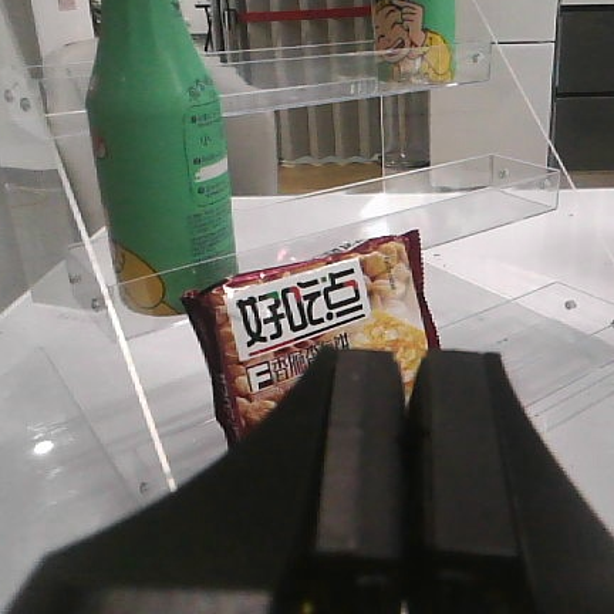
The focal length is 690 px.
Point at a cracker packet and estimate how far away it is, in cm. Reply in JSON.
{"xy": [321, 337], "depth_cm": 37.2}
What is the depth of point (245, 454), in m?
0.08
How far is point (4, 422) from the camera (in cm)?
45.9
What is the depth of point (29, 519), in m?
0.38
